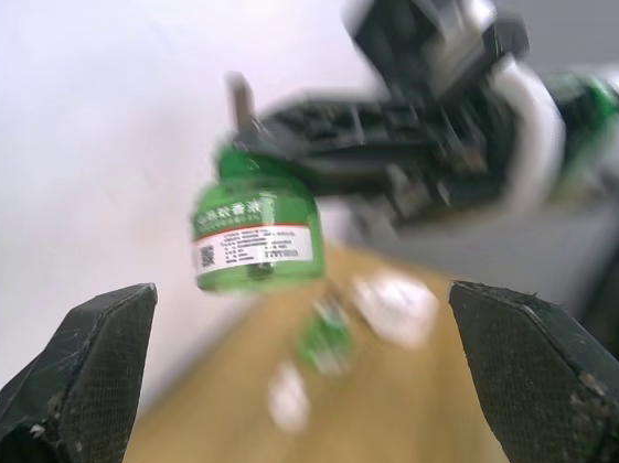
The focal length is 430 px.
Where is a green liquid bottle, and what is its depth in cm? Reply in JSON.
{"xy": [257, 230], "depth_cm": 12.8}
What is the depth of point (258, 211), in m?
0.13
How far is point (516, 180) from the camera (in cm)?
15.8
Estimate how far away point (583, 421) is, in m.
0.06
